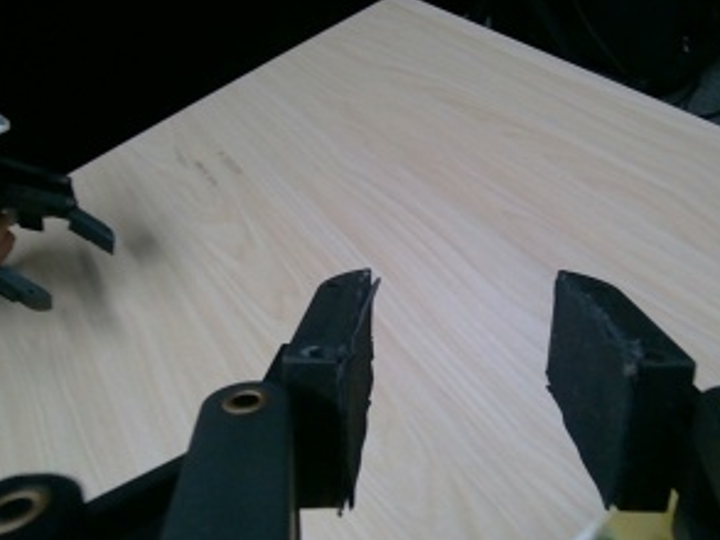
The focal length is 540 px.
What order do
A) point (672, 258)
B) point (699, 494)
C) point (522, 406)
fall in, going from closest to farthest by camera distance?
point (699, 494) < point (522, 406) < point (672, 258)

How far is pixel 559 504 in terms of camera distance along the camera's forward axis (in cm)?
27.1

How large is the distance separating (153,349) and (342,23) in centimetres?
46.1

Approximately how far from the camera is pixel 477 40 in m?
0.56

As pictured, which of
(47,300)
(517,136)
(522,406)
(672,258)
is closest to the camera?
(522,406)

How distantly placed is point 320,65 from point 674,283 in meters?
0.45

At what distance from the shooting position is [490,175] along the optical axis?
0.43 meters

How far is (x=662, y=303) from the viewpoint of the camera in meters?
0.32

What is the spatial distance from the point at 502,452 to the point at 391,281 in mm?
148

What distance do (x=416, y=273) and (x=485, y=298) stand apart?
0.184ft

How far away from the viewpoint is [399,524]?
0.29 metres

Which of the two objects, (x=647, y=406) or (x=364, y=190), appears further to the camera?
(x=364, y=190)

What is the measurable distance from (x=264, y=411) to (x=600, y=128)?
443mm

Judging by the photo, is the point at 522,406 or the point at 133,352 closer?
the point at 522,406

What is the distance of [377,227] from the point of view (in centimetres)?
43.3

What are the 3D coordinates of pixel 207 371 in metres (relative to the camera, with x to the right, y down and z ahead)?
(-0.107, 0.073, 0.391)

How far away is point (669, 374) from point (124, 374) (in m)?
0.41

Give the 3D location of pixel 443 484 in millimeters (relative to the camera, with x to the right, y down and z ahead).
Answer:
(47, 120, 294)

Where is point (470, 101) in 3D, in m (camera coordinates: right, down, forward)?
(0.106, -0.160, 0.501)

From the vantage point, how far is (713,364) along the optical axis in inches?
11.43

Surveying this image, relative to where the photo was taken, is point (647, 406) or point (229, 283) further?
point (229, 283)

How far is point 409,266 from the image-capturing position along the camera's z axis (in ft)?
1.31

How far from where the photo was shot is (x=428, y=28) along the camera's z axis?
60.3 cm
